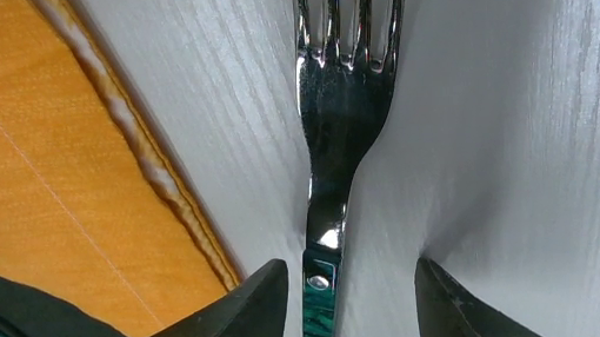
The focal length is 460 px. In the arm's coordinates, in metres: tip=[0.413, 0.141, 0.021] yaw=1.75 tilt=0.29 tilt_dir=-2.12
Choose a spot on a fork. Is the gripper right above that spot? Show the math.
Fork: at (345, 90)
Where the gripper would land: (352, 259)
Gap right in the picture: about -0.001 m
Gap up in the picture: about 0.062 m
Picture right, in the arm's axes = (cos(yaw), sin(yaw)) = (cos(1.75), sin(1.75)) = (-0.178, 0.984)
Picture up, in the arm's axes = (-sin(yaw), cos(yaw)) = (-0.984, -0.178)
Move = gap right * picture right + gap up * picture up = -0.001 * (-0.178, 0.984) + 0.062 * (-0.984, -0.178) = (-0.061, -0.012) m
Target = tip + move = (0.413, 0.141) + (-0.061, -0.012) = (0.352, 0.129) m
Length of the move = sqrt((-0.061)^2 + (-0.012)^2) = 0.062 m
Lined up (within 0.02 m)? 0.062 >= 0.02, so no
